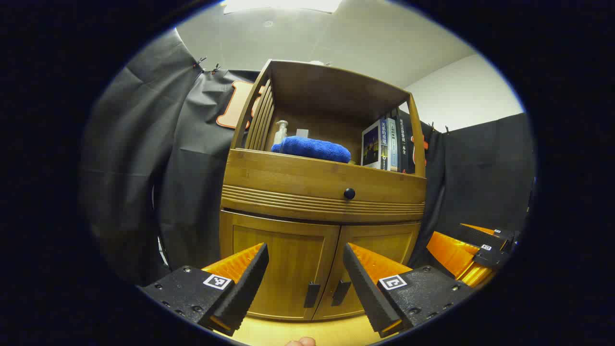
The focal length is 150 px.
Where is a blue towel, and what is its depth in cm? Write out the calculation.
Position in the image: (295, 145)
Edges: (280, 143), (349, 154)
Size in the image = √((349 − 280)² + (154 − 143)²) = 70 px
True size ≈ 16.7 cm
Distance = focal length × true size / size in the image = 150 × 16.7 / 70 = 35.8 cm
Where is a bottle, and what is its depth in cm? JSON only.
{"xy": [282, 130], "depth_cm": 57.9}
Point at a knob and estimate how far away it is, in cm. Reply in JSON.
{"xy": [349, 193], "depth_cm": 30.6}
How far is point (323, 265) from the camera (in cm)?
30.4
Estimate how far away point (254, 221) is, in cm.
29.2
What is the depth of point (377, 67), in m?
1.268
